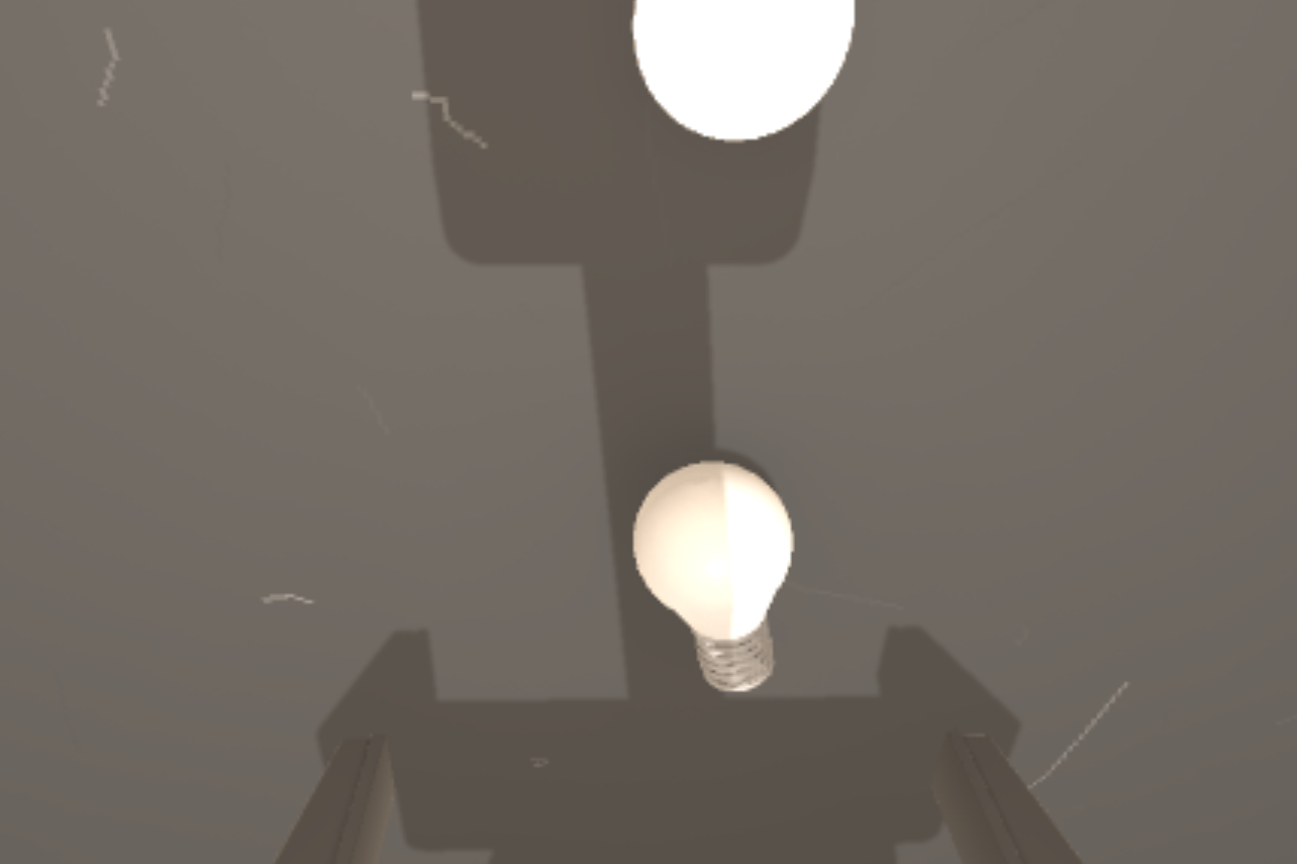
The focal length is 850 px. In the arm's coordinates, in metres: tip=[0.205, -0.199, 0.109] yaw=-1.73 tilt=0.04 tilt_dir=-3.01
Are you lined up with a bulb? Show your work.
Bulb: at (716, 565)
Where the gripper would land: (652, 611)
Error right in the image ≈ 0.006 m
Error up in the image ≈ 0.027 m
Image right, in the arm's axes = (cos(yaw), sin(yaw)) = (cos(-1.73), sin(-1.73)) = (-0.159, -0.987)
Image up, in the arm's axes = (-sin(yaw), cos(yaw)) = (0.987, -0.159)
Move = error right × image right + error up × image up = 0.006 × (-0.159, -0.987) + 0.027 × (0.987, -0.159) = (0.026, -0.010) m
Target = tip + move = (0.205, -0.199) + (0.026, -0.010) = (0.231, -0.209) m
Length of the move = √(0.026² + (-0.010)²) = 0.028 m
Lined up (within 0.02 m)? 0.028 ≥ 0.02, so no
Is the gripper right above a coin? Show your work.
Coin: at (743, 16)
Where the gripper would land: (652, 611)
Error right in the image ≈ 0.007 m
Error up in the image ≈ 0.091 m
Image right, in the arm's axes = (cos(yaw), sin(yaw)) = (cos(-1.73), sin(-1.73)) = (-0.159, -0.987)
Image up, in the arm's axes = (-sin(yaw), cos(yaw)) = (0.987, -0.159)
Move = error right × image right + error up × image up = 0.007 × (-0.159, -0.987) + 0.091 × (0.987, -0.159) = (0.089, -0.021) m
Target = tip + move = (0.205, -0.199) + (0.089, -0.021) = (0.294, -0.220) m
Length of the move = √(0.089² + (-0.021)²) = 0.091 m
Lined up (within 0.02 m)? 0.091 ≥ 0.02, so no
